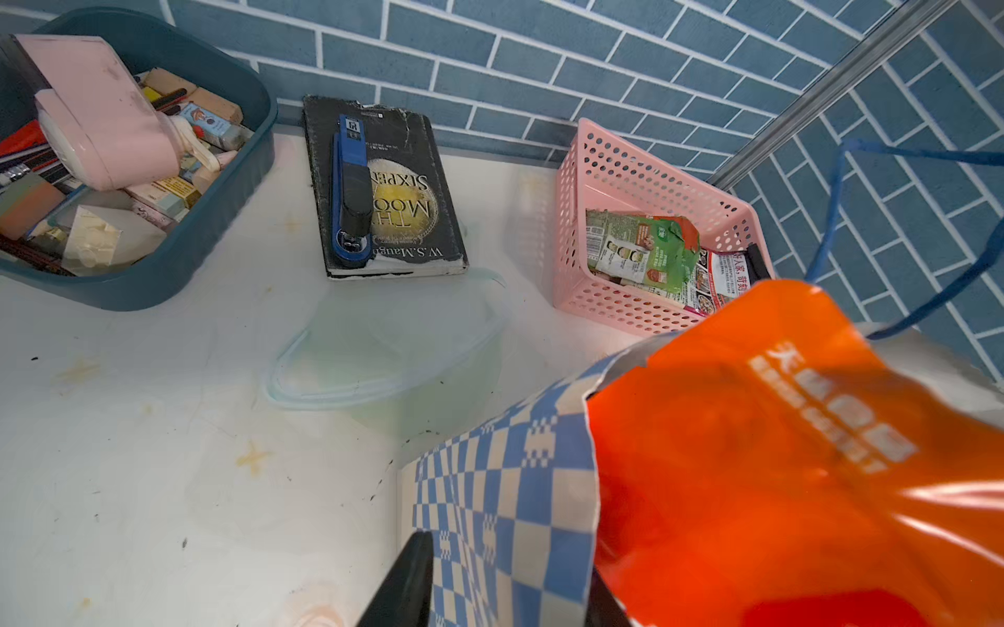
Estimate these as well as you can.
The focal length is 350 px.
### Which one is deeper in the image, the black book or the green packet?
green packet

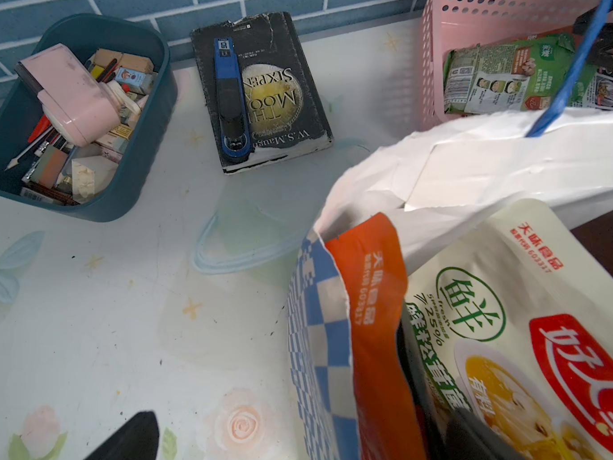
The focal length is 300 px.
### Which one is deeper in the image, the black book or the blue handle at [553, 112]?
black book

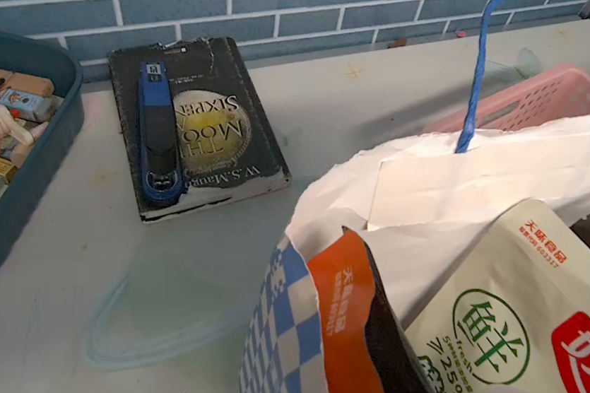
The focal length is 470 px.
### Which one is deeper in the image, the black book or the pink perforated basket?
pink perforated basket

